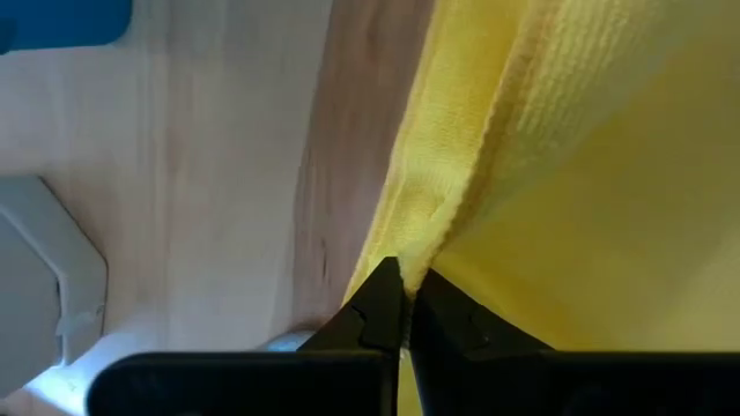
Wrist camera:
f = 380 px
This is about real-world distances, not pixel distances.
Q1. How far is the spot at pixel <217, 344> located from the spot at pixel <227, 320>?
A1. 0.020 m

Q2. Please give distance of the spot at pixel <364, 44> from the spot at pixel <88, 123>.
(a) 0.308 m (b) 0.074 m (c) 0.151 m
A2. c

Q3. Which is the far one, the spot at pixel <217, 344> or the spot at pixel <365, 316>?
(a) the spot at pixel <365, 316> (b) the spot at pixel <217, 344>
A3. b

Q4. Find how much deeper the spot at pixel <97, 336> is than the spot at pixel <227, 320> in this image.
(a) 0.068 m (b) 0.096 m (c) 0.034 m (d) 0.048 m
A4. c

Q5. Which has the larger depth value, the spot at pixel <364, 44> or the spot at pixel <94, 209>?
(a) the spot at pixel <94, 209> (b) the spot at pixel <364, 44>
A5. a

